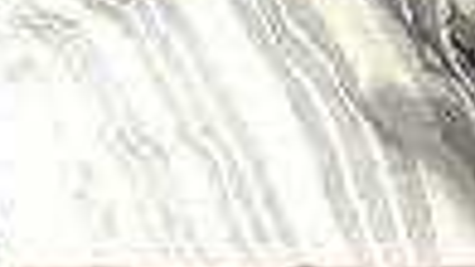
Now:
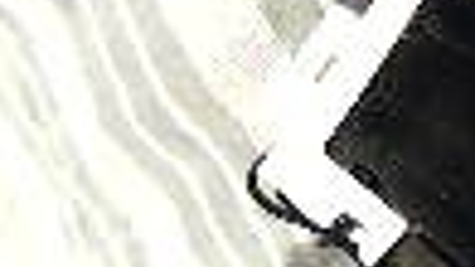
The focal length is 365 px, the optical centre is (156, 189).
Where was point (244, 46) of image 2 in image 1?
[156, 101]
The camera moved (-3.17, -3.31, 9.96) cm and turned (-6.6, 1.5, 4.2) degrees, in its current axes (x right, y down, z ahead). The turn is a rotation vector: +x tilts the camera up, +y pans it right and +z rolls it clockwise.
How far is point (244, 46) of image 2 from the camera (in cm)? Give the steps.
Match in image 1: (156, 101)
Lens distortion: too large to triangulate
Depth ~ 8.9 cm
